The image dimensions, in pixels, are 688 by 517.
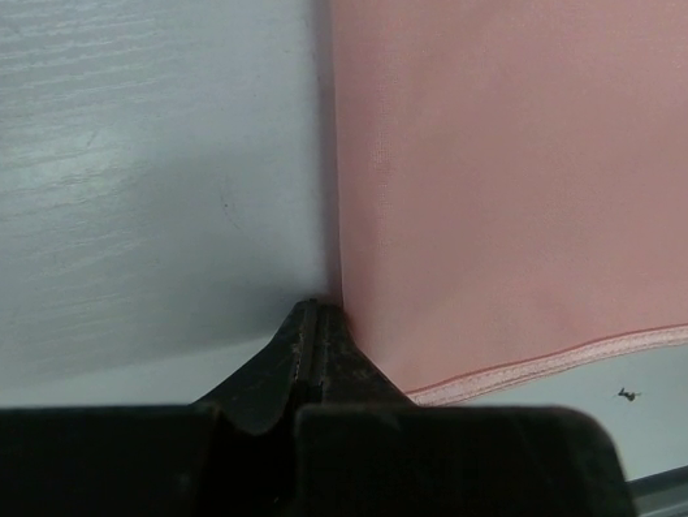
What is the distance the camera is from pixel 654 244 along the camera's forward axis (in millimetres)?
166

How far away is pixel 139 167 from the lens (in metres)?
0.118

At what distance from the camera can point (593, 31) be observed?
4.81 inches

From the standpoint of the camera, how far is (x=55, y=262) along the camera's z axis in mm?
126

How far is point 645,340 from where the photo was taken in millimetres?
194

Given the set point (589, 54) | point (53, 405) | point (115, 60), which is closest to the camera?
point (115, 60)

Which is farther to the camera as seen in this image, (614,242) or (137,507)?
(614,242)

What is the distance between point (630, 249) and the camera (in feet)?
0.539

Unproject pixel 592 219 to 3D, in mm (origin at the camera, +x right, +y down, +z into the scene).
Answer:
(75, -12, 154)

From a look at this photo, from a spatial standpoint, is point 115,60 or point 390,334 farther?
point 390,334

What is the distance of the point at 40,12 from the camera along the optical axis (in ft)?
0.318

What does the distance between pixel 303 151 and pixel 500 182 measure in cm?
5.5

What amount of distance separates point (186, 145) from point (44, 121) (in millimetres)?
30

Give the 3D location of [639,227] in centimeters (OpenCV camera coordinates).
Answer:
(9.3, -1.0, 16.0)

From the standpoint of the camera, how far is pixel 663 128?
0.141 m

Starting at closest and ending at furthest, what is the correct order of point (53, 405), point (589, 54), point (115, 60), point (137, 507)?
point (137, 507) < point (115, 60) < point (589, 54) < point (53, 405)

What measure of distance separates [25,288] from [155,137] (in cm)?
5.4

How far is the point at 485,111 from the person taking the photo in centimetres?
12.8

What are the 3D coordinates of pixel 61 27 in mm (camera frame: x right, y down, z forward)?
(-56, -46, 99)

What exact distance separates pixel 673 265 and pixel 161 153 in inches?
6.55

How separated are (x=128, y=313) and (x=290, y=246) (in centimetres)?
4.8

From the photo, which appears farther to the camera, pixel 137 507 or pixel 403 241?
pixel 403 241
